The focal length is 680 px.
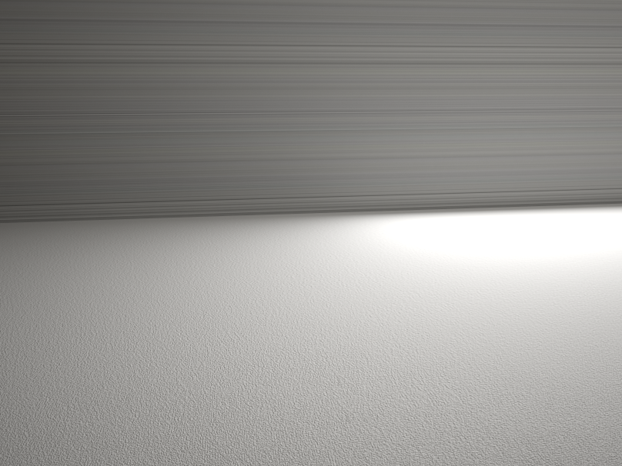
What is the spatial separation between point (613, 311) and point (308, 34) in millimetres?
2231

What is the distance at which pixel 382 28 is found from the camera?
380 centimetres

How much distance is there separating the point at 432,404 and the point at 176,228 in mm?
2209

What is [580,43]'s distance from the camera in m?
3.98

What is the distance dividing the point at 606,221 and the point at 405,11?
1616mm

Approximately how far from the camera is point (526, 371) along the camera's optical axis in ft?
6.14

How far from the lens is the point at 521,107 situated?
13.2 ft

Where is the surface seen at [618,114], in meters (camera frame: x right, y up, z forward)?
(1.89, 0.73, 4.12)

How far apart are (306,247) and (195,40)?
1.36m

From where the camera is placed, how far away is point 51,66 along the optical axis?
3595 mm

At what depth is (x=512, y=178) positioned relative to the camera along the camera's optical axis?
411 cm

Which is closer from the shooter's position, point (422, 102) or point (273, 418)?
point (273, 418)

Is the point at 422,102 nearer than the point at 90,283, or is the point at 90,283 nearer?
the point at 90,283

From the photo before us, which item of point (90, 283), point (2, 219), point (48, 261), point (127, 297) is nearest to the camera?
point (127, 297)

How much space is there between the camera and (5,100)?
11.8ft

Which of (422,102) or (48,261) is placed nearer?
(48,261)

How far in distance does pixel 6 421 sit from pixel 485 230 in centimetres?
254

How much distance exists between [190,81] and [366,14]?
3.47 ft

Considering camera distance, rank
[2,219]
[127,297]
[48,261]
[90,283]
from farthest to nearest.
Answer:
[2,219]
[48,261]
[90,283]
[127,297]

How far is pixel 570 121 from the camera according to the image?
4.08m

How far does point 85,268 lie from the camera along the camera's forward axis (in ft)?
9.39

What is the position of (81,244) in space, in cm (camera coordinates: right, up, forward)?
(-109, -5, 327)

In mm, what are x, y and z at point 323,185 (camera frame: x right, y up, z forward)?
(74, 277, 3955)
